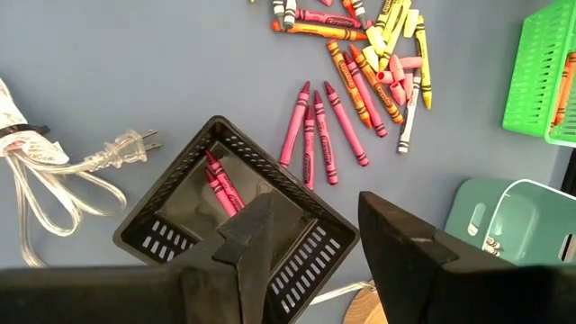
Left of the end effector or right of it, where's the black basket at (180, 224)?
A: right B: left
B
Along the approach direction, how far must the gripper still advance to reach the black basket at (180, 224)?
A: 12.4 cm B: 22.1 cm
A
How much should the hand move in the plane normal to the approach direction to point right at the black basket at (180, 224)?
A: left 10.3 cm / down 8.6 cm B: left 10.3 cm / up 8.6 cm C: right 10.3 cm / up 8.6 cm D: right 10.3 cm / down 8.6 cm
A
